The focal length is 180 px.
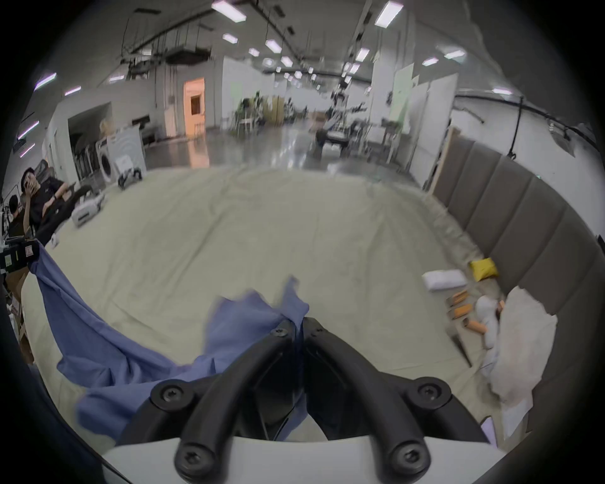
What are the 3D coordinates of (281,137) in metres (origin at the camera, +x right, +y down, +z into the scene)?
(-0.561, -2.794, 4.250)

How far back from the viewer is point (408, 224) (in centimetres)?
50.5

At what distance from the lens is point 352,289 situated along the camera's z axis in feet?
1.05

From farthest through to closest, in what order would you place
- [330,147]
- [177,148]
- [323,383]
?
1. [177,148]
2. [330,147]
3. [323,383]

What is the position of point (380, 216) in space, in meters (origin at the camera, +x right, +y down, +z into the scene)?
(0.246, -0.084, 0.530)

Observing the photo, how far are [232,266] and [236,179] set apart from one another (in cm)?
46.3

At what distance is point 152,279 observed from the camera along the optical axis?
11.06 inches

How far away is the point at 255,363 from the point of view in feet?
0.20

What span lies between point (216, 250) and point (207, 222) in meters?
0.12

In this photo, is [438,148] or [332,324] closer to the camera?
[332,324]

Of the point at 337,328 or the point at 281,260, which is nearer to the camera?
the point at 337,328

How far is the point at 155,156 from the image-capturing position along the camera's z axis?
3373 millimetres

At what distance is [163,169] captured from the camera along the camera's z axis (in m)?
0.80

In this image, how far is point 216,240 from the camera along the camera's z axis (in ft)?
1.28

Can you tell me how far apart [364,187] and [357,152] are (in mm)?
3165

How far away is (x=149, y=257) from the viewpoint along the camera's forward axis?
32.0 cm

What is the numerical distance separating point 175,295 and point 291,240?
0.27 m

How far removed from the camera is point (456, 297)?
29.2 centimetres

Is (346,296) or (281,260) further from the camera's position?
(281,260)

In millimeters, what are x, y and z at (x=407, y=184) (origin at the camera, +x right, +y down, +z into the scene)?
(1564, -869, 2306)

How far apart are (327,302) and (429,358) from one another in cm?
21.4

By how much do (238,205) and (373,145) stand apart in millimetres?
4754

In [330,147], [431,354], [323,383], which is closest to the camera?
[323,383]
